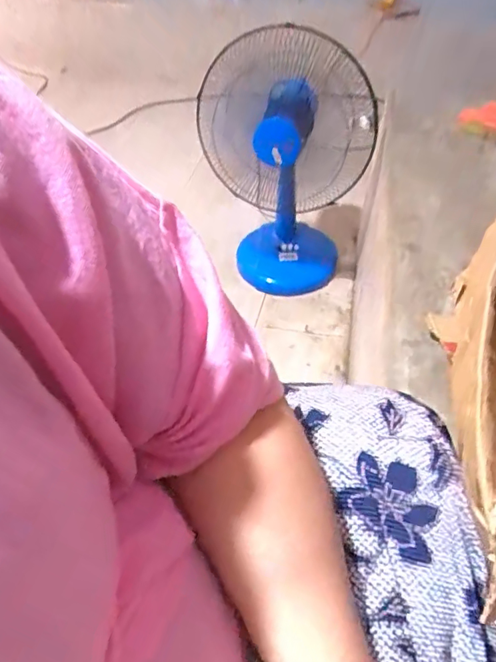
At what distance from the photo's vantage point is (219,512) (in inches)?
10.51

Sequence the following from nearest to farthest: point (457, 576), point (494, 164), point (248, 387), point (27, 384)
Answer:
point (27, 384), point (248, 387), point (457, 576), point (494, 164)

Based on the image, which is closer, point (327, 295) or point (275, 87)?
point (275, 87)

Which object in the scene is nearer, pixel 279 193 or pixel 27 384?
pixel 27 384

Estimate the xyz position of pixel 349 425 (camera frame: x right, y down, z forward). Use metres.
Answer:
(0.073, 0.068, 0.354)

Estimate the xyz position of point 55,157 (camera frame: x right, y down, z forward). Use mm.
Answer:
(-72, -64, 184)

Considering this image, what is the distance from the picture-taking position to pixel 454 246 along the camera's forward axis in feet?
3.429

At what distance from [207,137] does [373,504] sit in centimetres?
101.2

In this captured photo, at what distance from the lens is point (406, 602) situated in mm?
302

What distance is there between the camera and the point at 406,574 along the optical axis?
12.12 inches

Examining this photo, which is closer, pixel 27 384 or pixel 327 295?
pixel 27 384

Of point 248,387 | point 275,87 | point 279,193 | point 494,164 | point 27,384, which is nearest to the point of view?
point 27,384

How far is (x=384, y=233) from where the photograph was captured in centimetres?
103.8

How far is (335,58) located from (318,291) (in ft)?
1.855

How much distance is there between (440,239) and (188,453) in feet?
3.034

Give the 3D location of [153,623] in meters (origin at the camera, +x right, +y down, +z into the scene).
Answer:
(-0.044, 0.137, 0.231)

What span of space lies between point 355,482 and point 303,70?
1061 mm

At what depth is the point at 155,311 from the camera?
0.233 metres

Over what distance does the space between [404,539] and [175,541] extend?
0.150 metres

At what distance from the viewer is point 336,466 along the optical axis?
0.331 meters

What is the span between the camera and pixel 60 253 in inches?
7.34

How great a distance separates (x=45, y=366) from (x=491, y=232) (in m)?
0.381

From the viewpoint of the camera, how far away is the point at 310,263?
1.320 m
